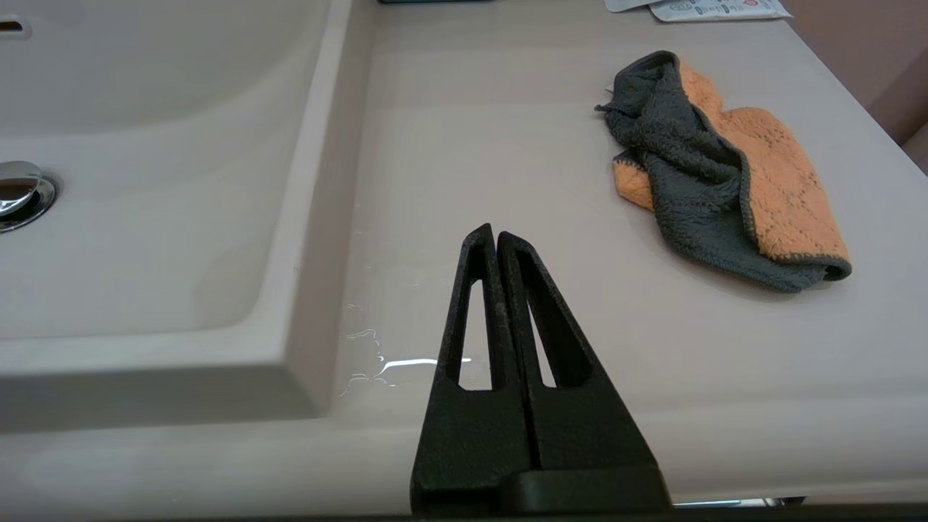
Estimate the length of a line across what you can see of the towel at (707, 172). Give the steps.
Actual size ≈ 17.4 cm
Edge pixels: (598, 106), (848, 259)
Size in the image = √((848 - 598)² + (259 - 106)²) = 293 px
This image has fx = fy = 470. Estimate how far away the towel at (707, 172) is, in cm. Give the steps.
Depth = focal length × actual size / size in the image = 470 × 17.4 / 293 = 27.9 cm
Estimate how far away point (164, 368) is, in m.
0.19
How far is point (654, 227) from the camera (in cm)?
28.4
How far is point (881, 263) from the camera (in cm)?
26.8
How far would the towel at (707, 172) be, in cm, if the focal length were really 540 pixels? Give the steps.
Depth = focal length × actual size / size in the image = 540 × 17.4 / 293 = 32.1 cm
